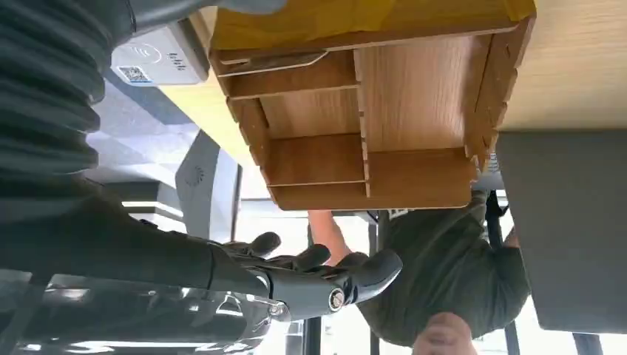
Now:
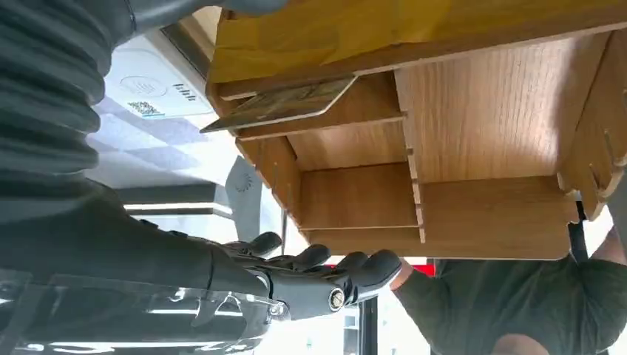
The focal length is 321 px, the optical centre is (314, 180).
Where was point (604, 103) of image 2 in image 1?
[488, 88]
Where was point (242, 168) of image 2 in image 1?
[194, 161]
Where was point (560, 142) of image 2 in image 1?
[465, 122]
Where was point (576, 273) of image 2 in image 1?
[491, 258]
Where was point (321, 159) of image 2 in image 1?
[288, 128]
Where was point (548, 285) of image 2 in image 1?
[470, 269]
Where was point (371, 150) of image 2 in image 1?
[330, 122]
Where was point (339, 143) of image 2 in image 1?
[305, 114]
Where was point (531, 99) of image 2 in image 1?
[446, 85]
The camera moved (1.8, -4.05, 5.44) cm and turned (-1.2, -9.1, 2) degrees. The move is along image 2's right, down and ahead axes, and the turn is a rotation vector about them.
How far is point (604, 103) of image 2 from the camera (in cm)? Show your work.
In image 1: (488, 88)
Lens distortion: small
With the camera's turn undone = (488, 88) rotated by (1.2, 9.1, -2) degrees = (558, 63)
Shift in x = 558 - 604 = -46 px
Pixels from centre = 558 - 314 = 244 px
Depth = (focal length * move right - pixels from centre * move ahead) / shift = (321 * 1.8 - 244 * 5.44) / (-46) = (577.8 - 1327.36) / (-46) = -749.56 / (-46) = 16.3 cm
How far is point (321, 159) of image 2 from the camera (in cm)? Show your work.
In image 1: (288, 128)
Lens distortion: small
With the camera's turn undone = (288, 128) rotated by (1.2, 9.1, -2) degrees = (337, 121)
Shift in y = 121 - 159 = -38 px
Pixels from centre = 121 - 180 = -59 px
Depth = (focal length * move down - pixels from centre * move ahead) / shift = (321 * (-4.05) - (-59) * 5.44) / (-38) = (-1300.05 - (-320.96)) / (-38) = -979.09 / (-38) = 25.8 cm
